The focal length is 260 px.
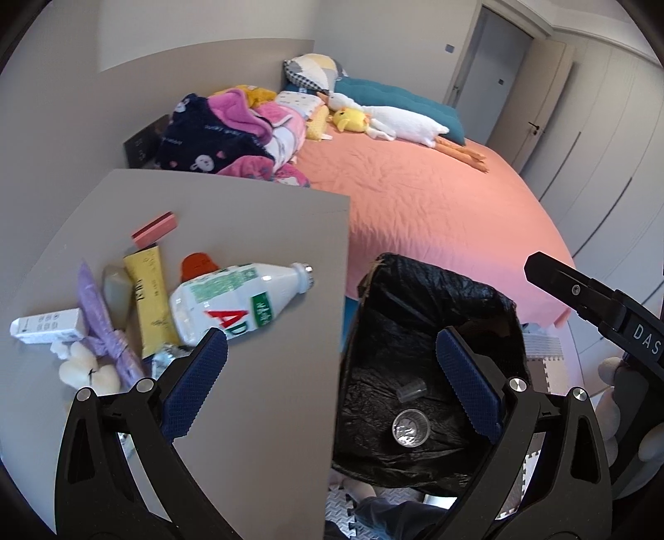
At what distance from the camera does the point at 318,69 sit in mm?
1367

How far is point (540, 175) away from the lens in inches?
71.42

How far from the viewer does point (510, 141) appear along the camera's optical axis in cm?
215.3

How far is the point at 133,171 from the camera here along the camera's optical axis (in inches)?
14.03

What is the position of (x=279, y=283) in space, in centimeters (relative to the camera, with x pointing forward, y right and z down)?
(23.3, -4.9, 1.8)

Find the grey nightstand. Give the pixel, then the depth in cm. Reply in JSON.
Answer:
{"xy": [266, 224], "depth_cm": 32.5}

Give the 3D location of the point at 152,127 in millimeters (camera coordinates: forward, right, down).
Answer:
(429, -428, -324)

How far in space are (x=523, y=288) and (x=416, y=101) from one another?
1509 mm

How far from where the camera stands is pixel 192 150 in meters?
0.45

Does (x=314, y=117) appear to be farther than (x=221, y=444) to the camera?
Yes

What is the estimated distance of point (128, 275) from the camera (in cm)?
20.7

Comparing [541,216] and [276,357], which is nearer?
[276,357]

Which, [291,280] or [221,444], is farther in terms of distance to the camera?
[291,280]

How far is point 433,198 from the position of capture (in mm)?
1006

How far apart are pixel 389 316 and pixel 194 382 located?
1.691 feet

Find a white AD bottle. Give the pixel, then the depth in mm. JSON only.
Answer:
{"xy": [237, 303], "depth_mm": 210}

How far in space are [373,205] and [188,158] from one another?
2.042 feet

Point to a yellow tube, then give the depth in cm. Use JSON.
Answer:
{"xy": [152, 299], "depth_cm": 20.2}

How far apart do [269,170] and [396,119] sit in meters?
1.16

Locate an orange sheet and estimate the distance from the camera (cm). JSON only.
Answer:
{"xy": [436, 216], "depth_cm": 92.9}

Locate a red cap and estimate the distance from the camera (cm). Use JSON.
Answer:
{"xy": [198, 264], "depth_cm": 23.0}

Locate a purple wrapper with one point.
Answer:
[98, 316]

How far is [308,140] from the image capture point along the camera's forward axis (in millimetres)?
1120
